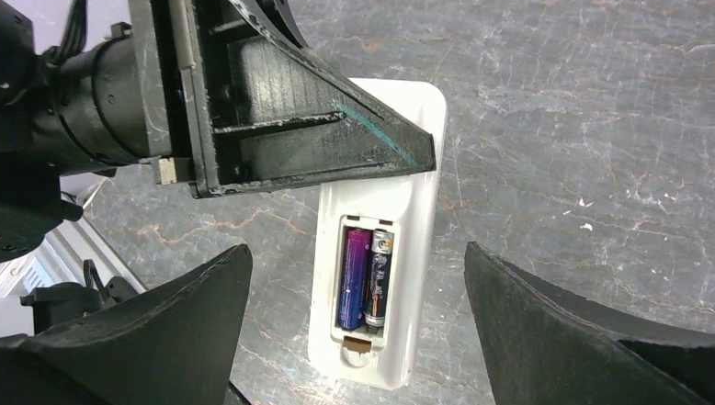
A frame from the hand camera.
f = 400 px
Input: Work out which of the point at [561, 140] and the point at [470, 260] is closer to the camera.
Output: the point at [470, 260]
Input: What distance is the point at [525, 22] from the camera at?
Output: 48.0 cm
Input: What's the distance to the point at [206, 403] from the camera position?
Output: 10.6 cm
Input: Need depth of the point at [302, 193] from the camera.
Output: 49.6 cm
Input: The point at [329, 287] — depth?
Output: 16.9 cm
